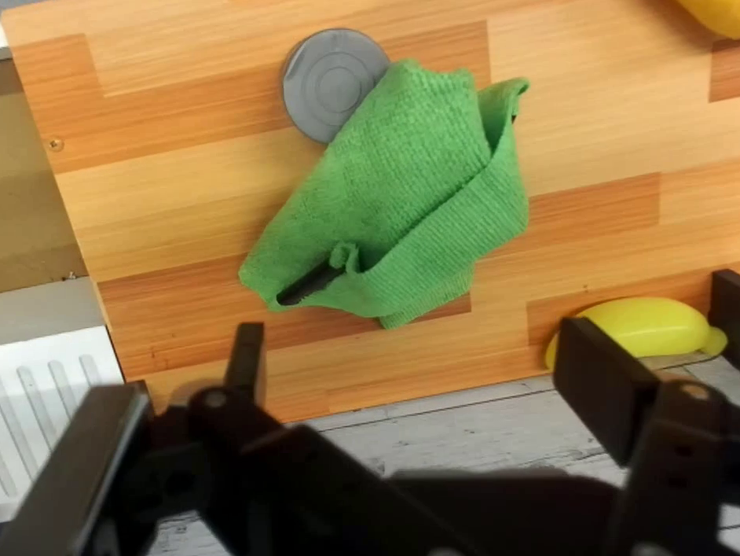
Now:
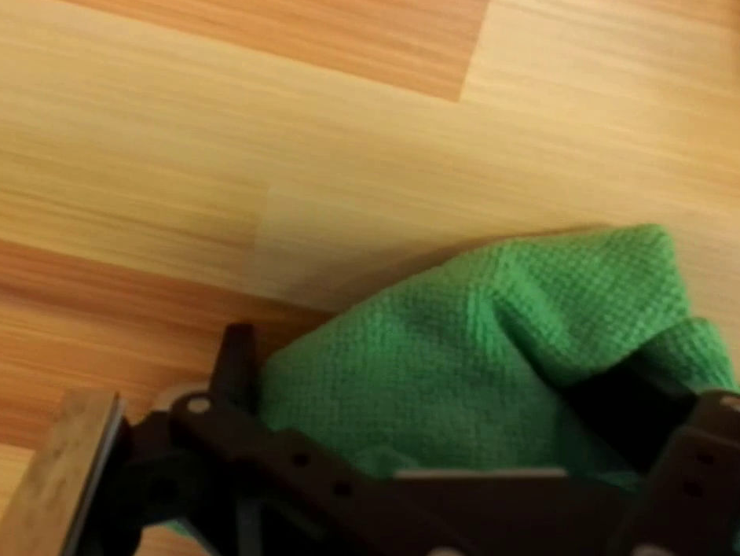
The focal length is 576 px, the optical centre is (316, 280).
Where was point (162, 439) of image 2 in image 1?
on the gripper
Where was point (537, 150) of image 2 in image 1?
[545, 97]
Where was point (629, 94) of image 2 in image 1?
[579, 53]
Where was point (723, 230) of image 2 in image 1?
[655, 92]
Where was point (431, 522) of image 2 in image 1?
on the gripper
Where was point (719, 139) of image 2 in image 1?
[633, 52]
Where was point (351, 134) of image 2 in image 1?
hidden
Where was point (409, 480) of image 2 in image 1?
on the gripper
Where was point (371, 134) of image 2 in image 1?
hidden
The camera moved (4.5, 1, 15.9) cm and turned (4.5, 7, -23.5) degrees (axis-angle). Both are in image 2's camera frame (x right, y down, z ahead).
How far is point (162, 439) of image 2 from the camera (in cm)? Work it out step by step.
Same point in image 1: it moves with the camera, so can't triangulate
Depth ≈ 11.1 cm
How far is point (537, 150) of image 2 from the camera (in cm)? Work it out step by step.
Same point in image 1: (545, 97)
Lens distortion: small
Corrected for the turn = (545, 97) rotated by (-4.5, -7, 23.5) degrees = (507, 237)
Parallax in y = 237 − 150 = 87 px
Pixels from centre = 237 − 280 = -43 px
Depth = (focal length × move down − pixels from centre × move ahead) ÷ parallax = (576 × 1 − (-43) × 15.9) ÷ 87 = (576 − (-683.7)) ÷ 87 = 1259.7 ÷ 87 = 14.5 cm
